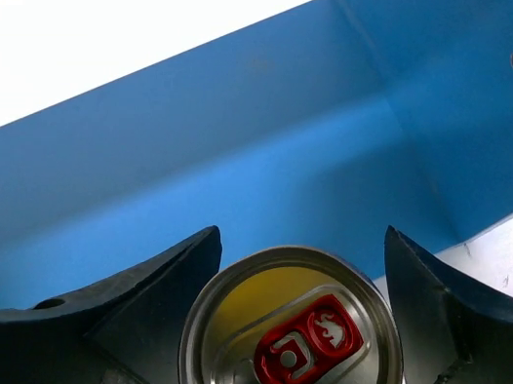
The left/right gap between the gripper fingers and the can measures 0.2 cm left.
